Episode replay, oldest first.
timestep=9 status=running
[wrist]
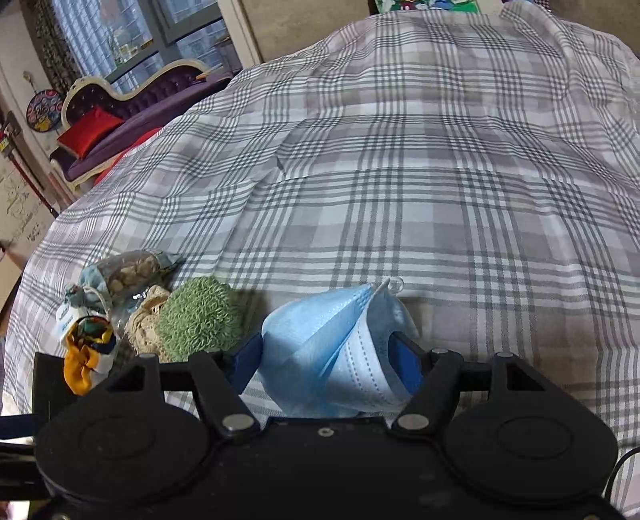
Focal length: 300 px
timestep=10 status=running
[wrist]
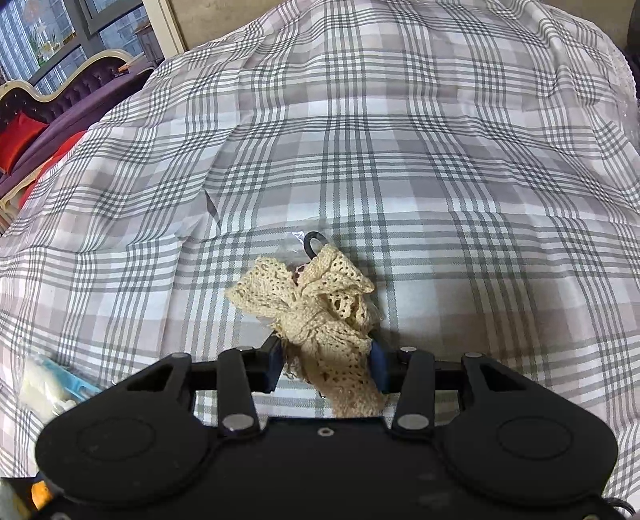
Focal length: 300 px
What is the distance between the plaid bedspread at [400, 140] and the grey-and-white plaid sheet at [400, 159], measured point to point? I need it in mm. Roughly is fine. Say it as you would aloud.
thirty-nine millimetres
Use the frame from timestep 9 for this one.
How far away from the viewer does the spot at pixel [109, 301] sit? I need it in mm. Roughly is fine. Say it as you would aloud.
two hundred eleven millimetres
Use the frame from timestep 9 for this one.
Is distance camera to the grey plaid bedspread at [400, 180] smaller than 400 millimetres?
yes
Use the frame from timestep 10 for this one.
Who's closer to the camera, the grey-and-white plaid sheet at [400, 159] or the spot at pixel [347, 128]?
the grey-and-white plaid sheet at [400, 159]
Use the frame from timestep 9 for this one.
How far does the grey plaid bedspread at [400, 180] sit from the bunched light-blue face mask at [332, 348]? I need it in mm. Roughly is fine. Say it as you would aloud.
one hundred eighty-eight millimetres
